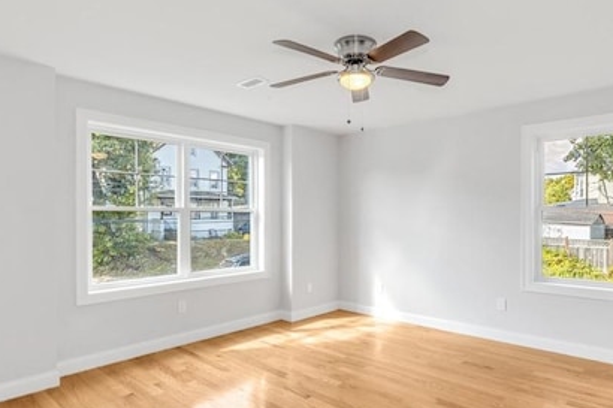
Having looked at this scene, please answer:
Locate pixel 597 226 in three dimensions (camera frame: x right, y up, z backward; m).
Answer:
(2.78, -0.22, -3.81)

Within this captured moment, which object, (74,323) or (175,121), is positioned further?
(175,121)

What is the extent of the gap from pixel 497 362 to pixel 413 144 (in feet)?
8.80

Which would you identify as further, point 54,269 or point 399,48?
point 54,269

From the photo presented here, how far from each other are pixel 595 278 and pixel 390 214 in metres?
2.37

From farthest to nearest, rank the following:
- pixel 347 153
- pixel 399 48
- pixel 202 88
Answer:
pixel 347 153
pixel 202 88
pixel 399 48

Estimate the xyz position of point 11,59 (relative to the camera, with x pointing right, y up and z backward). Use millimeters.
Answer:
(-2161, 1062, -3345)

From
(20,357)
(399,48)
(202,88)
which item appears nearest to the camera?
(399,48)

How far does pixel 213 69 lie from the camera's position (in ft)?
11.2

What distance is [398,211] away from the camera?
532cm

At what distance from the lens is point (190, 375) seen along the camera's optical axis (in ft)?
11.8

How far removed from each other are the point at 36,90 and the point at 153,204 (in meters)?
1.40

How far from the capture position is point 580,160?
3.95 m

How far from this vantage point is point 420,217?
5062 mm

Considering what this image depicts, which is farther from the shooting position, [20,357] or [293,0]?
[20,357]

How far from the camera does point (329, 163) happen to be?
19.4 feet

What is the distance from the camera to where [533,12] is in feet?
7.72

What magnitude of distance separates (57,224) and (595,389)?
4529mm

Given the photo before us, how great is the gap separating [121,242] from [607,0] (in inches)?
166

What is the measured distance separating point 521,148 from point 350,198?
2.35m

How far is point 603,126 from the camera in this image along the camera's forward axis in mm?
3704

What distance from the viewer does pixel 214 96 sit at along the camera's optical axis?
4196 millimetres

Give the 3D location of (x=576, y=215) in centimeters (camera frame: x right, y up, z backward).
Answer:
(266, -12, -393)
